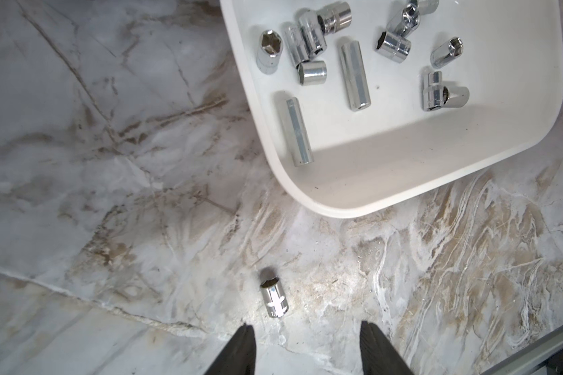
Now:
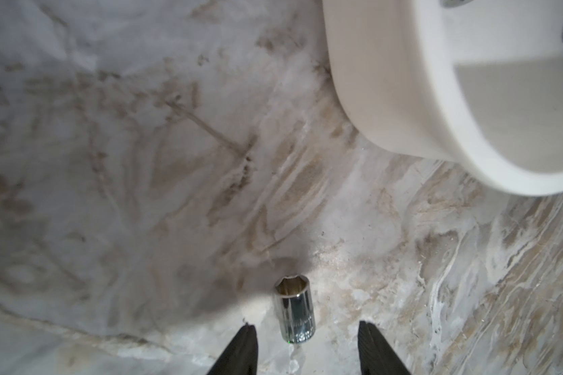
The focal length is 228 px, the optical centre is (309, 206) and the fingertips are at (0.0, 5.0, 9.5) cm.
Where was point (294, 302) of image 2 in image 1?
[272, 289]
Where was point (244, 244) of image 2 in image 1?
[241, 262]
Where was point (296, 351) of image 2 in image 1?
[282, 329]
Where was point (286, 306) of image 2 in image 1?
[269, 293]
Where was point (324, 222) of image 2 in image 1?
[287, 243]
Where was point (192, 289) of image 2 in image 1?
[214, 292]
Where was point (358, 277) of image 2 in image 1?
[315, 275]
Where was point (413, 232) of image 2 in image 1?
[348, 242]
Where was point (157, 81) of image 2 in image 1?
[189, 187]
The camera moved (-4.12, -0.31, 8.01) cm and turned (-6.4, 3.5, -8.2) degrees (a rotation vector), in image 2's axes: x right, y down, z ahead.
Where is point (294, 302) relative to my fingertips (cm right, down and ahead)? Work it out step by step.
Same point in image 1: (272, 289)
Lens distortion: small
Corrected for the turn = (272, 289) rotated by (6.4, -3.5, 8.2) degrees = (249, 255)
Disparity in y = 255 - 302 = -47 px
Pixels from centre = 255 - 206 = 49 px
Depth = (focal length * move down - pixels from centre * move ahead) / disparity = (228 * (-0.31) - 49 * 8.01) / (-47) = (-70.68 - 392.49) / (-47) = -463.17 / (-47) = 9.9 cm
Right of the camera ~ -0.6 cm
Down from the camera ~ 3.9 cm
From the fingertips = (right, down, depth) - fingertips = (-0.6, 3.9, 9.9) - (0.0, 5.0, 9.5) = (-0.6, -1.1, 0.4) cm
Between the fingers? maybe
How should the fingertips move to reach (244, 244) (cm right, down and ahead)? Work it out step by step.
Same point in image 1: (241, 262)
Lens distortion: small
Corrected for the turn = (241, 262) rotated by (6.4, -3.5, 8.2) degrees = (221, 225)
Disparity in x = 221 - 244 = -23 px
Pixels from centre = 221 - 309 = -88 px
Depth = (focal length * move right - pixels from centre * move ahead) / disparity = (228 * (-4.12) - (-88) * 8.01) / (-23) = (-939.36 - (-704.88)) / (-23) = -234.48 / (-23) = 10.2 cm
Right of the camera = (x - centre x) * depth / focal length = (244 - 309) * 10.2 / 228 = -2.9 cm
Down from the camera = (y - centre y) * depth / focal length = (244 - 206) * 10.2 / 228 = 1.7 cm
From the fingertips = (right, down, depth) - fingertips = (-2.9, 1.7, 10.2) - (0.0, 5.0, 9.5) = (-2.9, -3.3, 0.7) cm
Between the fingers? no
